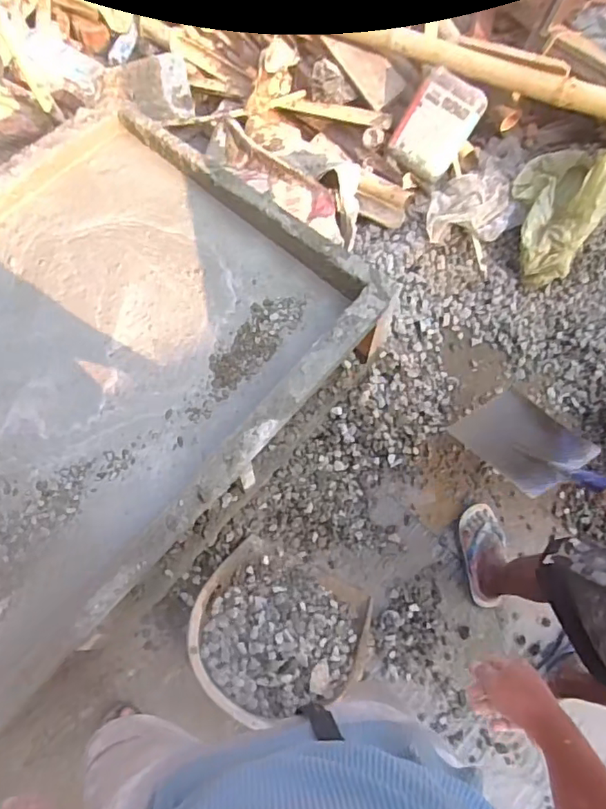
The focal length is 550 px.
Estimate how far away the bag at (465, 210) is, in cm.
158.3
